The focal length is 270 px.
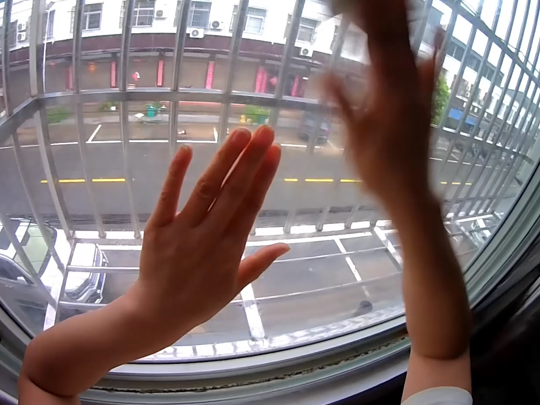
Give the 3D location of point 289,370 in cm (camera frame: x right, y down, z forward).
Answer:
(3.5, 34.4, 48.0)

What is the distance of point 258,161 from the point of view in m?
0.184

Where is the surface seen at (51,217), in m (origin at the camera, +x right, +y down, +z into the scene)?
(-0.635, 0.048, 0.596)

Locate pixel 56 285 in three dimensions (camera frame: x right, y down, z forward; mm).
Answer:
(-586, 229, 545)

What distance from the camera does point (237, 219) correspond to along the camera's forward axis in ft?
0.621

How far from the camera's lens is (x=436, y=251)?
0.191 metres

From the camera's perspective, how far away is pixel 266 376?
1.506 feet

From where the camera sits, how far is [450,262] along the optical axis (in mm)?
197

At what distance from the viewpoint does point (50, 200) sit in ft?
1.968

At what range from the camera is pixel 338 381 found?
48.9 cm

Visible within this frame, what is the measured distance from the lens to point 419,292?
0.727 ft

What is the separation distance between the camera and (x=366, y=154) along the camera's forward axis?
0.164 m
